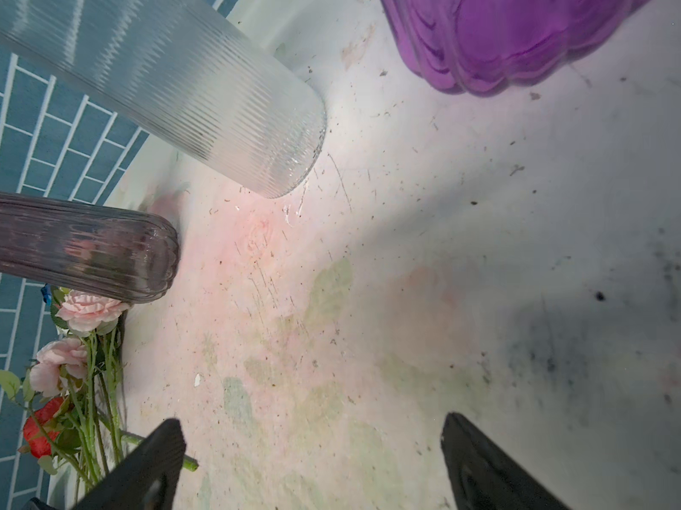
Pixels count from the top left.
the vase near <107, 251> sideways distance from gripper (cm): 21 left
lateral correction for the pink bloom near <87, 310> (cm): 28 left
the vase near <107, 251> distance along gripper axis (cm): 21
